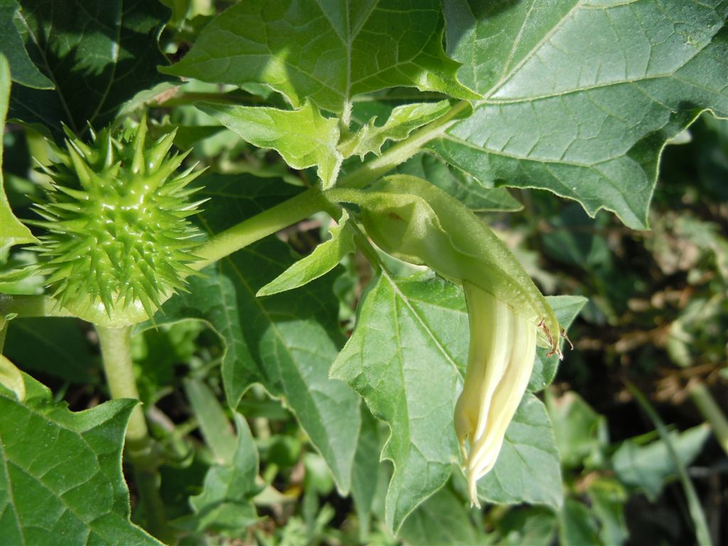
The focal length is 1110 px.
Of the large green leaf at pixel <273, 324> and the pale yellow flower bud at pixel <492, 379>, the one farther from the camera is the large green leaf.
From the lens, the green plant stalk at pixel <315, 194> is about 246 mm away.
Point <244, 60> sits 231 mm from the camera.
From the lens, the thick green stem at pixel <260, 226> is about 245 mm away.
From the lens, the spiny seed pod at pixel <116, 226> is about 221 mm away.
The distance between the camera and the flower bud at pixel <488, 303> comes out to 222 mm.
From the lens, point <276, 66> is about 235 mm away.
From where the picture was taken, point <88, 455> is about 233 mm away.
